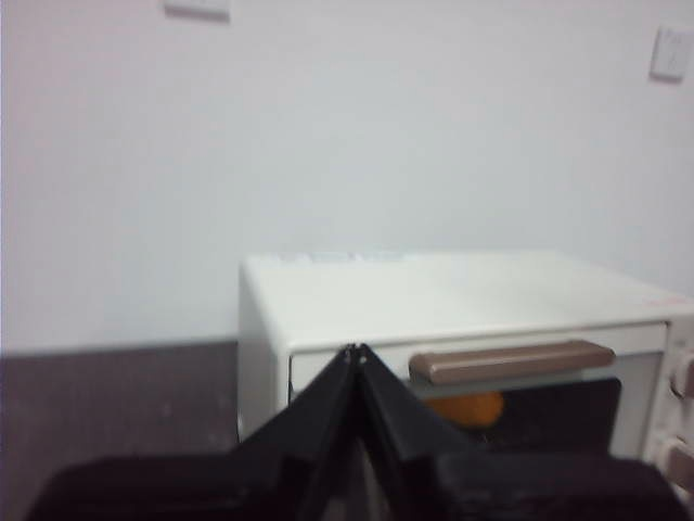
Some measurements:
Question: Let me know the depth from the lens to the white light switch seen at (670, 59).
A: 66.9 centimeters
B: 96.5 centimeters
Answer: B

